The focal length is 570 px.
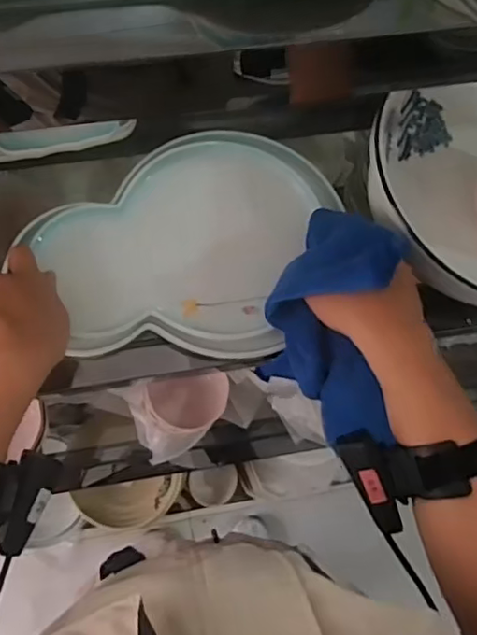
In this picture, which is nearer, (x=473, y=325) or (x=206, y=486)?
(x=473, y=325)

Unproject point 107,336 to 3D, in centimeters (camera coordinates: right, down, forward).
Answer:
(-12.2, 1.6, 51.8)

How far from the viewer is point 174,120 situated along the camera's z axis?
0.778 metres

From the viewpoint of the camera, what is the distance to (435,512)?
17.38 inches

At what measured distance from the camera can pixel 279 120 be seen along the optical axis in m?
0.869

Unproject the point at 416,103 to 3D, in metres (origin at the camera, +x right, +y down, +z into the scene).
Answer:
(0.179, -0.220, 0.579)

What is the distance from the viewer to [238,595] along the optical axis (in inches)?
14.17

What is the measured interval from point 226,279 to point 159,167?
0.135m

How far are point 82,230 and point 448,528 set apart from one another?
39.0 cm

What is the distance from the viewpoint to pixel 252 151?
1.897 feet

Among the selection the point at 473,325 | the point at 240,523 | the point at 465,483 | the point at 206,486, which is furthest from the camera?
the point at 240,523

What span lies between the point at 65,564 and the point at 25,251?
1.004m

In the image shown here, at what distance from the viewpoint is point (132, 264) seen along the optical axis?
549 mm

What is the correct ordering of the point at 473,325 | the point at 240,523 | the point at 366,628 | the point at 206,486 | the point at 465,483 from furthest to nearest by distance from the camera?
1. the point at 240,523
2. the point at 206,486
3. the point at 473,325
4. the point at 465,483
5. the point at 366,628

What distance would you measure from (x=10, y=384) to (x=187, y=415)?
0.432 meters

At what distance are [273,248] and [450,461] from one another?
243mm

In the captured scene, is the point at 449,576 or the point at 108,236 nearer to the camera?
the point at 449,576

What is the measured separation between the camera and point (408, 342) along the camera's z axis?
445 mm

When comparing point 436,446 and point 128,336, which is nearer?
point 436,446

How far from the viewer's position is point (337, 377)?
52.8 cm

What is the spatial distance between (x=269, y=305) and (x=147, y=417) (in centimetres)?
36.9

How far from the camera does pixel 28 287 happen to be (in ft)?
1.570

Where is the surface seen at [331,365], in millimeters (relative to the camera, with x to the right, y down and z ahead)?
(79, 39, 529)
